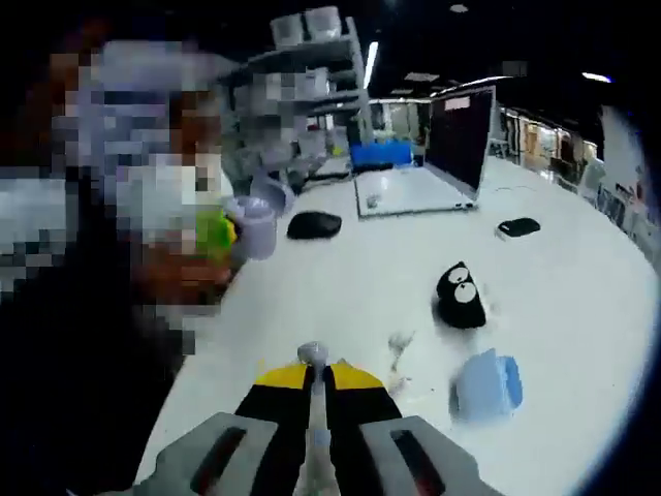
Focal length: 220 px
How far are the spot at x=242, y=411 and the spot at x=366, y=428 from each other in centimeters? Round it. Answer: Roughly 4 centimetres in a straight line.
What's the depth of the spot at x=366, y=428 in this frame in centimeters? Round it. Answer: It's about 5 centimetres away.
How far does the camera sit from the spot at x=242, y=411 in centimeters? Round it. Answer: That's 6 centimetres.
